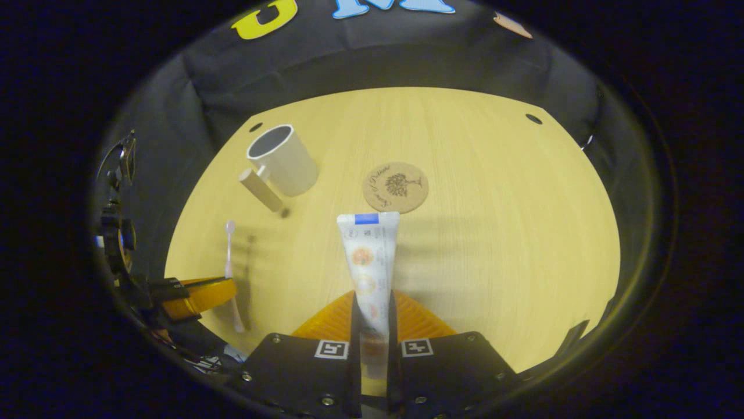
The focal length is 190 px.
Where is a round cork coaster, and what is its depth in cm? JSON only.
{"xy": [396, 184], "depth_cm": 27.5}
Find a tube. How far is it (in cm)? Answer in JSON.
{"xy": [368, 230], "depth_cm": 11.4}
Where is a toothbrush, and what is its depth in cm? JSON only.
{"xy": [239, 326], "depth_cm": 15.8}
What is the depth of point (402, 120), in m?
0.36
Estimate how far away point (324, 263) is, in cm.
22.9
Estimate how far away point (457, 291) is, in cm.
19.0
